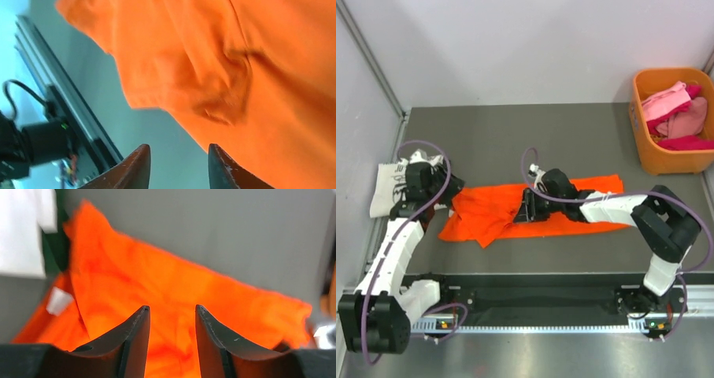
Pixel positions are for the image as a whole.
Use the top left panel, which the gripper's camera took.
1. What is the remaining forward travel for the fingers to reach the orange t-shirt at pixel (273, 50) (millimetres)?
41
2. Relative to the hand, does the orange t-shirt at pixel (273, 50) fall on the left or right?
right
